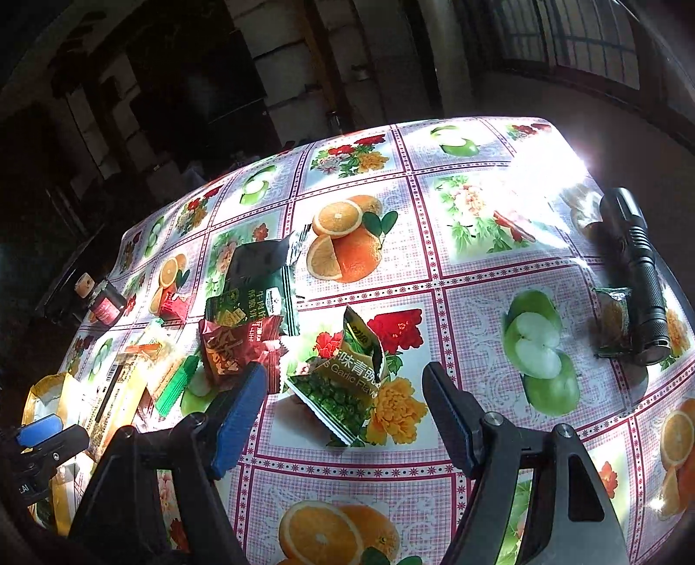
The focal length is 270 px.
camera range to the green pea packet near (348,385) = 136 mm
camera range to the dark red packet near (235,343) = 158 mm
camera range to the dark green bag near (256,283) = 198 mm
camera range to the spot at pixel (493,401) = 124 mm
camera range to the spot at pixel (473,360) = 144 mm
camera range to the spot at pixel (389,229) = 209 mm
